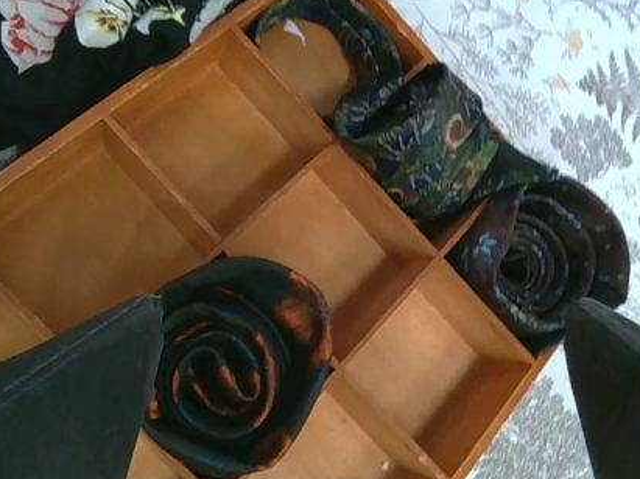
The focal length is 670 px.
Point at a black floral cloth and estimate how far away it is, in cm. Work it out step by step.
Position in the image: (245, 358)
Edge pixels: (228, 477), (254, 259)
Span in pixels = √((254 − 228)² + (477 − 259)²) = 220 px
True span ≈ 9.2 cm
Depth = focal length × true span / span in pixels = 670 × 9.2 / 220 = 28.0 cm
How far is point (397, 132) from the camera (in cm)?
33.1
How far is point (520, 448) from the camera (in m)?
0.415
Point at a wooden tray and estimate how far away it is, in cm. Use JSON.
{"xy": [198, 171], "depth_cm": 37.1}
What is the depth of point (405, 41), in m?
0.394
